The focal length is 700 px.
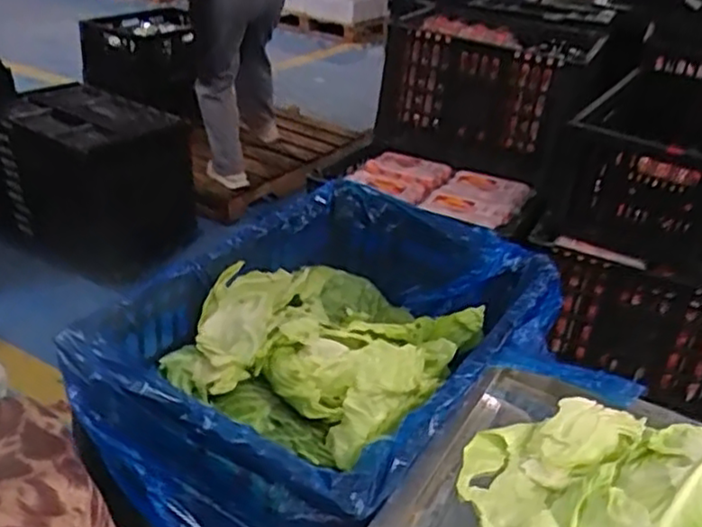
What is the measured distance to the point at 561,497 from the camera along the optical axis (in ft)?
1.737

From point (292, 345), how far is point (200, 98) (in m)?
1.974

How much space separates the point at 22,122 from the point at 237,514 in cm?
183.4

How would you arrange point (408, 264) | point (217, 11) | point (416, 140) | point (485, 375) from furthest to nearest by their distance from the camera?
point (217, 11)
point (416, 140)
point (408, 264)
point (485, 375)

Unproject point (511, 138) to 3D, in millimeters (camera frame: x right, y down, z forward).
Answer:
(353, -275, 1537)

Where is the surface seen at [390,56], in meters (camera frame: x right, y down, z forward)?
(0.090, -0.471, 1.589)

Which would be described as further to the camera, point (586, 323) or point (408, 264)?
point (586, 323)

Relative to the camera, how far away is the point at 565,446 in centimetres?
55.5

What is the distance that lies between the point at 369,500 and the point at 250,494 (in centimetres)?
10.4

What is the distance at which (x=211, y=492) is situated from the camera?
22.41 inches

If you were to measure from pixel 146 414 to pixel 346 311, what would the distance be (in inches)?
12.48

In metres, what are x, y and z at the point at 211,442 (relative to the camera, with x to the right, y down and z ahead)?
(-0.111, 0.142, 0.555)

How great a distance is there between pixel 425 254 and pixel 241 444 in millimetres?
440

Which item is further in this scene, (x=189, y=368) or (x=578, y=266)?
(x=578, y=266)

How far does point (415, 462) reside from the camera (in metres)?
0.558

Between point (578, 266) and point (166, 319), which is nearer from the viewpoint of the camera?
point (166, 319)

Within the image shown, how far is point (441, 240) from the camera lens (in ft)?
2.897

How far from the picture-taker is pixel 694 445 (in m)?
0.464

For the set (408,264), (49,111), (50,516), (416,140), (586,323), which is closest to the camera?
(50,516)

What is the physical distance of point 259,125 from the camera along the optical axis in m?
2.886

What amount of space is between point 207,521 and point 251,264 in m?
0.342

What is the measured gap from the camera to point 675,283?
1240mm

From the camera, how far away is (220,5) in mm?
2427
